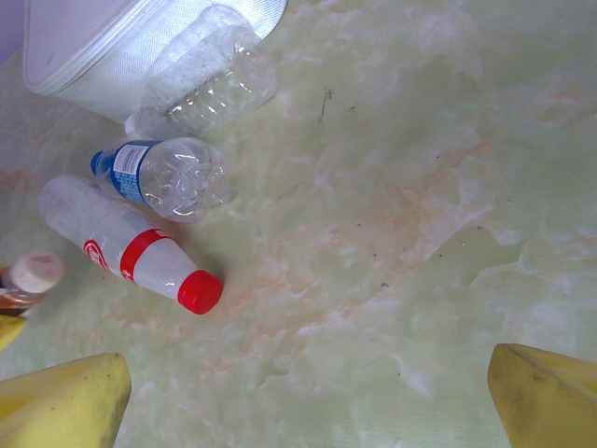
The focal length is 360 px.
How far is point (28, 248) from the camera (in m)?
0.452
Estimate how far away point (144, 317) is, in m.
0.324
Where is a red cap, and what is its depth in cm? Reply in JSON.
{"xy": [200, 291], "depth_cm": 26.3}
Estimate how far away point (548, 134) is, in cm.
18.9
